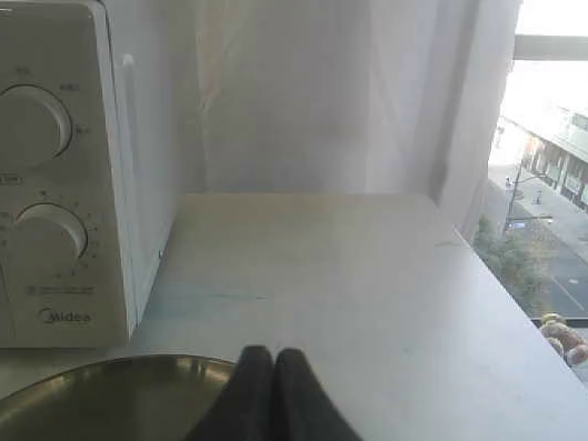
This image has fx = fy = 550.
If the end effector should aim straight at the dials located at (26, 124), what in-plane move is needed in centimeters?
14.4 to the left, 2.4 up
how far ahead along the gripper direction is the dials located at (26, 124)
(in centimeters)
23.3
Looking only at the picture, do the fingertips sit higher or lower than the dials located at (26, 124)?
lower
